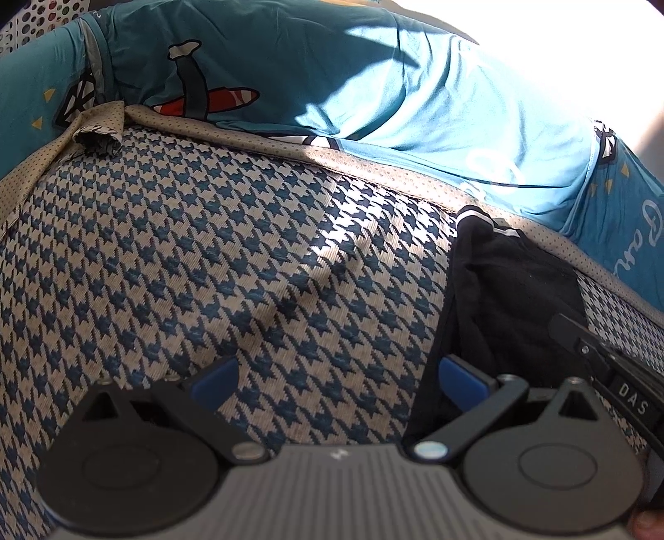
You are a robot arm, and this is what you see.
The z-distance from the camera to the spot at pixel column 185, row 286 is 20.6 cm.
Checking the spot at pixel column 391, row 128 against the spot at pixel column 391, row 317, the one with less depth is the spot at pixel column 391, row 317.
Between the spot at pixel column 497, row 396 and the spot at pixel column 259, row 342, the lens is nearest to the spot at pixel column 497, row 396.
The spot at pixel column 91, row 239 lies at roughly 19.8 cm from the camera.
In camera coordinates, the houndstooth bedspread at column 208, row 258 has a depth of 22.2 cm.
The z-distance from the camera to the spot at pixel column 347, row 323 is 22.2 cm.
